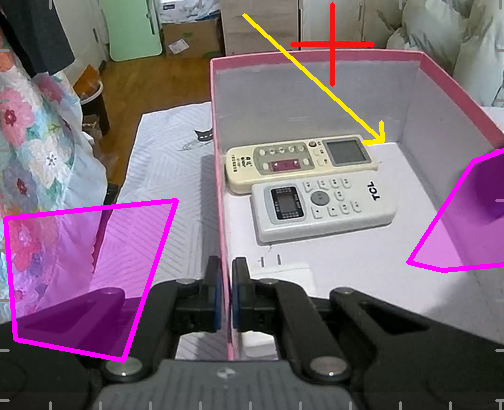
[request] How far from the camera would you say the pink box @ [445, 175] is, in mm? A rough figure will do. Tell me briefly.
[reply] The depth is 284mm.
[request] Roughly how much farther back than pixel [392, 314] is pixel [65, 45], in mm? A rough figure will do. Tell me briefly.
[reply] Pixel [65, 45] is farther by 606mm.
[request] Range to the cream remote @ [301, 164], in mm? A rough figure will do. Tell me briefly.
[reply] 318mm, roughly.
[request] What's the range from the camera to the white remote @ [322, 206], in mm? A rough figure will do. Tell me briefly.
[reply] It's about 286mm away.
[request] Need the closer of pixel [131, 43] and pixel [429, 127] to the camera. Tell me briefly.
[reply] Pixel [429, 127] is closer.
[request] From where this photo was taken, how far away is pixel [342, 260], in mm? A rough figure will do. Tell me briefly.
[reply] Depth: 268mm.
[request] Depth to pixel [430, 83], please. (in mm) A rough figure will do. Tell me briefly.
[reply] The depth is 279mm.
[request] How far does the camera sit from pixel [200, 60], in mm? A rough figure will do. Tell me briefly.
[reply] It's roughly 2067mm from the lens.
